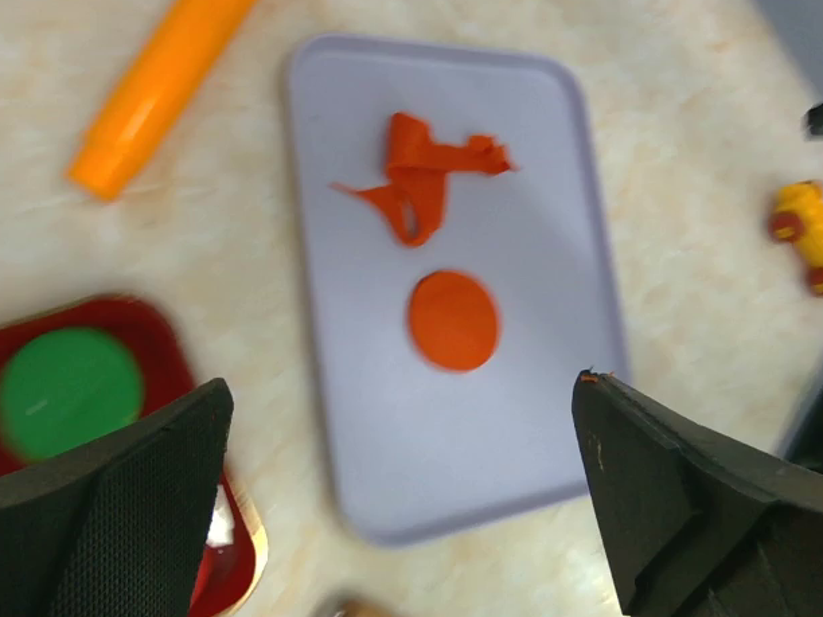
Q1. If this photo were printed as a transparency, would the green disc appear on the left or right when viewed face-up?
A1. Left.

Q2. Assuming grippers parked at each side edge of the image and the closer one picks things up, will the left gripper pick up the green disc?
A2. Yes.

